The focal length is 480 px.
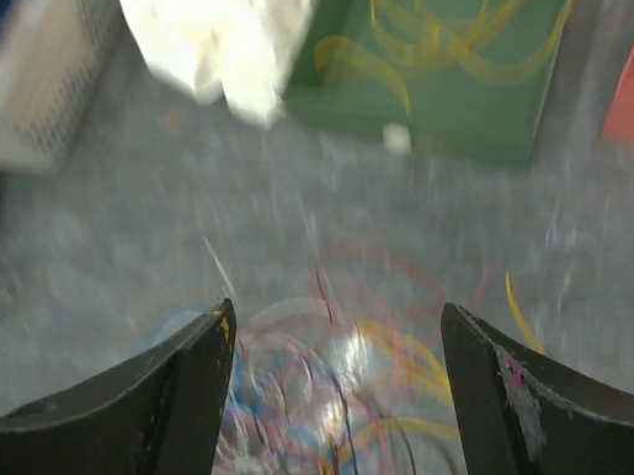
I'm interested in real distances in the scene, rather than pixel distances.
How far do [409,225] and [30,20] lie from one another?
36.2 cm

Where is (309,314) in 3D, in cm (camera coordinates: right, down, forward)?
(-0.5, 6.0, 37.4)

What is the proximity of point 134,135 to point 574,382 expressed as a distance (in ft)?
1.56

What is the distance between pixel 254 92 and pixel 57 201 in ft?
0.79

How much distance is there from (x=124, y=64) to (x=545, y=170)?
0.42 metres

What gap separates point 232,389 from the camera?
0.38 metres

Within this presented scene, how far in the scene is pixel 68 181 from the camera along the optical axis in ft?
1.65

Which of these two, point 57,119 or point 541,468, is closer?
point 541,468

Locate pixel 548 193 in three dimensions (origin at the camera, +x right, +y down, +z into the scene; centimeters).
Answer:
(16.4, -3.1, 33.2)

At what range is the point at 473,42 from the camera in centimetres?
37.4

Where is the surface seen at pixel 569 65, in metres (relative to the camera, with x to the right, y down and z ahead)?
(0.188, -0.128, 0.348)

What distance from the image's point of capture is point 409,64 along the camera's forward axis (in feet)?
1.28

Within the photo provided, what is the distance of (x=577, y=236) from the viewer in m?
0.32

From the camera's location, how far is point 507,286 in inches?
12.87

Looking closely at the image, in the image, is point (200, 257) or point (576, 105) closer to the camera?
point (576, 105)

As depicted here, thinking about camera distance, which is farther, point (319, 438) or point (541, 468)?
point (319, 438)

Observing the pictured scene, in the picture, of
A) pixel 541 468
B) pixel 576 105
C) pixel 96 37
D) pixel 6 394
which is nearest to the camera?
pixel 541 468

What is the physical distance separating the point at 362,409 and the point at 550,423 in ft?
0.94

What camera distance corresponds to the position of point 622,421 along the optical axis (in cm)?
5.8

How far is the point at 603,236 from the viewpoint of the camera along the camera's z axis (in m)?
0.31

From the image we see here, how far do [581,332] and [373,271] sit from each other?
0.15 meters

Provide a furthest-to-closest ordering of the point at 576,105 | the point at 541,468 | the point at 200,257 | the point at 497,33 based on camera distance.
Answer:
1. the point at 200,257
2. the point at 497,33
3. the point at 576,105
4. the point at 541,468

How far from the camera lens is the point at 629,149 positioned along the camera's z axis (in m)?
0.32
